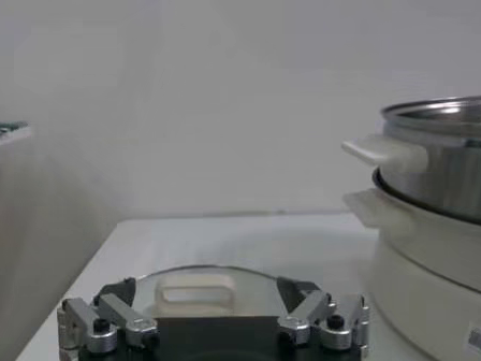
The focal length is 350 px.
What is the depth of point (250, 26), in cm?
60.3
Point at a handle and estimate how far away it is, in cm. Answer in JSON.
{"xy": [382, 152], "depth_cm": 30.9}
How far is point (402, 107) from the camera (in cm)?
41.0
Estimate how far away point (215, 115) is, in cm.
65.5
